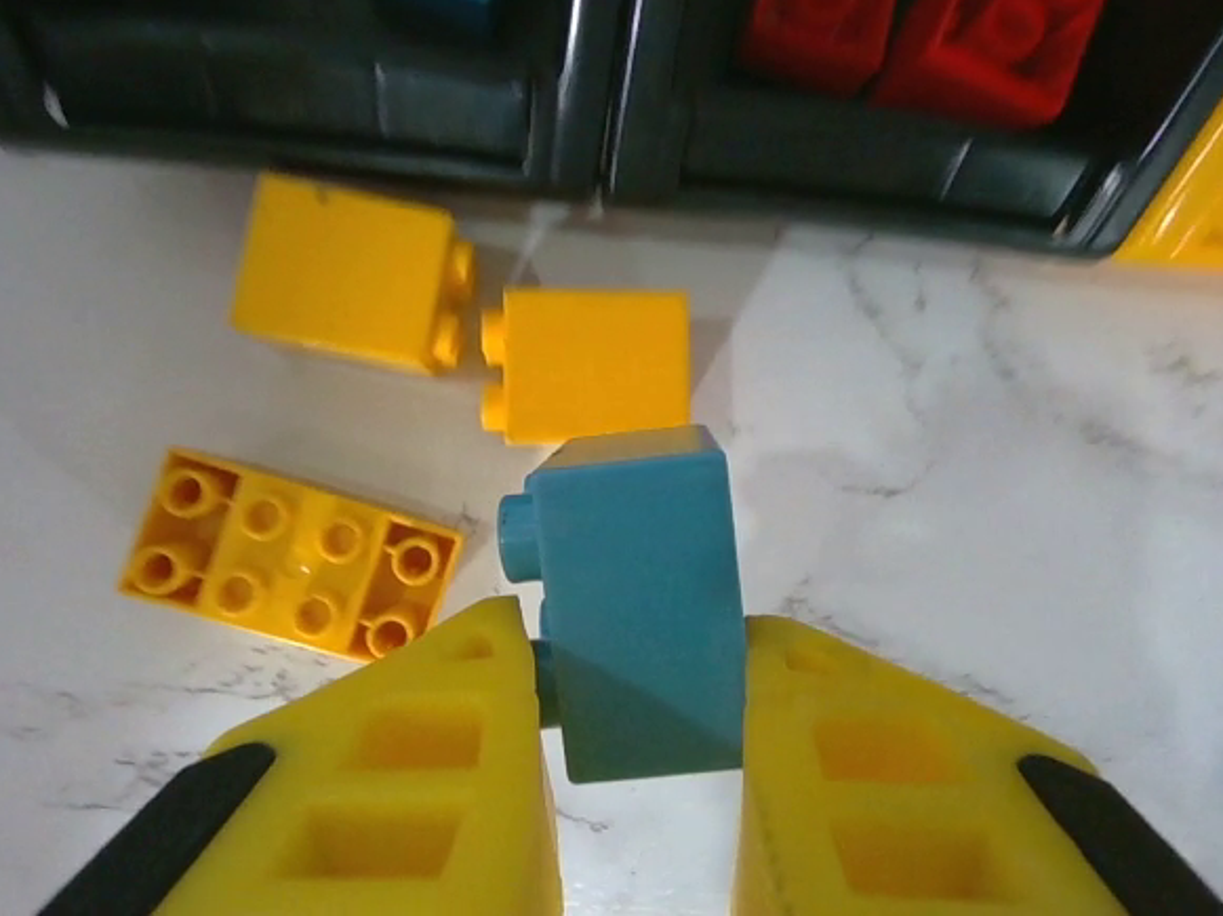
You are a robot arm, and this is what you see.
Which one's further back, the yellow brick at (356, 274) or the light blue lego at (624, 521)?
the yellow brick
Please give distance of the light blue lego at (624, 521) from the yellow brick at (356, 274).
107 mm
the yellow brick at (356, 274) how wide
44 mm
